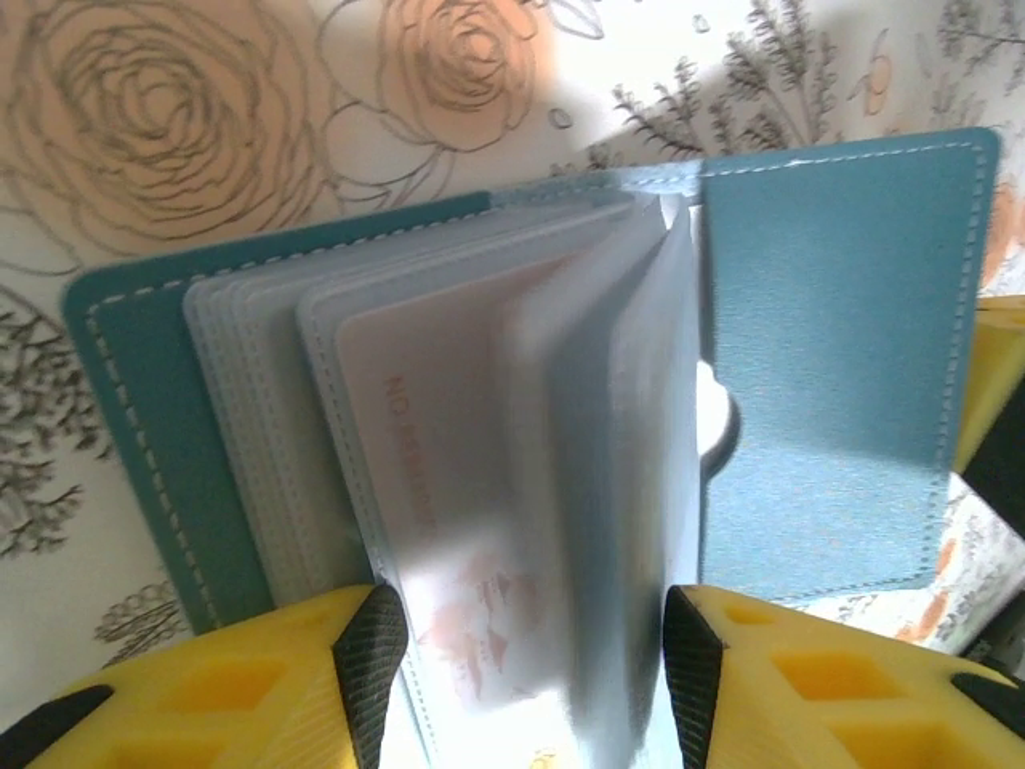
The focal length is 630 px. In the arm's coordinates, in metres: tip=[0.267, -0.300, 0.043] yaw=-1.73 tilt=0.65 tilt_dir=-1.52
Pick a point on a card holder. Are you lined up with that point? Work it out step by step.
Card holder: at (833, 369)
Spot straight below the gripper: (530, 613)
Gap right in the image ≈ 0.072 m
Gap up in the image ≈ 0.026 m
Image right, in the arm's axes = (cos(yaw), sin(yaw)) = (cos(-1.73), sin(-1.73)) = (-0.159, -0.987)
Image up, in the arm's axes = (-sin(yaw), cos(yaw)) = (0.987, -0.159)
Move = gap right × image right + gap up × image up = 0.072 × (-0.159, -0.987) + 0.026 × (0.987, -0.159) = (0.014, -0.075) m
Target = tip + move = (0.267, -0.300) + (0.014, -0.075) = (0.281, -0.375) m
Length of the move = √(0.014² + (-0.075)²) = 0.076 m
Lined up (within 0.02 m)? 0.076 ≥ 0.02, so no
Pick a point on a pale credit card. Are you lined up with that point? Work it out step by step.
Pale credit card: at (425, 529)
Spot straight below the gripper: (530, 613)
Gap right in the image ≈ -0.013 m
Gap up in the image ≈ 0.016 m
Image right, in the arm's axes = (cos(yaw), sin(yaw)) = (cos(-1.73), sin(-1.73)) = (-0.159, -0.987)
Image up, in the arm's axes = (-sin(yaw), cos(yaw)) = (0.987, -0.159)
Move = gap right × image right + gap up × image up = -0.013 × (-0.159, -0.987) + 0.016 × (0.987, -0.159) = (0.018, 0.010) m
Target = tip + move = (0.267, -0.300) + (0.018, 0.010) = (0.285, -0.290) m
Length of the move = √(0.018² + 0.010²) = 0.021 m
Lined up (within 0.02 m)? 0.021 ≥ 0.02, so no
